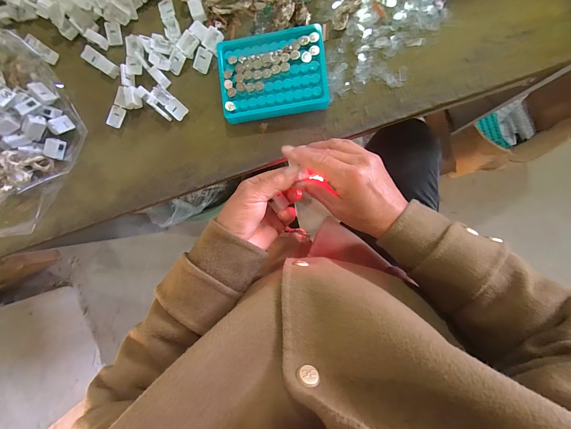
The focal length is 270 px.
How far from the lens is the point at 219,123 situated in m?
0.36

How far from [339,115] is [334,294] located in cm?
22.8

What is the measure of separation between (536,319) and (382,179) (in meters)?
0.18

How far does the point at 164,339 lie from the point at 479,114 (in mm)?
716

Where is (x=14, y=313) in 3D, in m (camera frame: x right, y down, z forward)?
(-0.907, 0.330, 0.898)

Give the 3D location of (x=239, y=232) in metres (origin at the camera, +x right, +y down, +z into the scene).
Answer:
(-0.048, 0.018, 0.276)

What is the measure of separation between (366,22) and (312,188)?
8.74 inches

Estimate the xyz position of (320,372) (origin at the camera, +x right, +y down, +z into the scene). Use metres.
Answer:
(0.025, 0.113, 0.193)

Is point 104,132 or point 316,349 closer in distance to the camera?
point 316,349

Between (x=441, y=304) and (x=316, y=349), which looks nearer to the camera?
(x=316, y=349)

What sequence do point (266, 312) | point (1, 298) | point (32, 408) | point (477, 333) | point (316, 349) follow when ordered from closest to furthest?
point (316, 349)
point (266, 312)
point (477, 333)
point (32, 408)
point (1, 298)

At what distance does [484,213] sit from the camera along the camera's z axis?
0.98 meters

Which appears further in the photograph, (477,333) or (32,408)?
(32,408)

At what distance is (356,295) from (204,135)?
0.919ft

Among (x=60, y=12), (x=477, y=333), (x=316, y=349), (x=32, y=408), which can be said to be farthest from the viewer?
(x=32, y=408)

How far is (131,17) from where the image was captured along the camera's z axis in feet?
1.19

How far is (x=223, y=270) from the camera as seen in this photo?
0.28 metres

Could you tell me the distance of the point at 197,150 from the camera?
363 millimetres

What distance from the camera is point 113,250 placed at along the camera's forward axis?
1.14 metres

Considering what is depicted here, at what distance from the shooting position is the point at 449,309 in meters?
0.28

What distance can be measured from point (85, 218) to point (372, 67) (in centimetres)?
44.0

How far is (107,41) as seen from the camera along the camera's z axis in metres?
0.37

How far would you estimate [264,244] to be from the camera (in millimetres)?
303
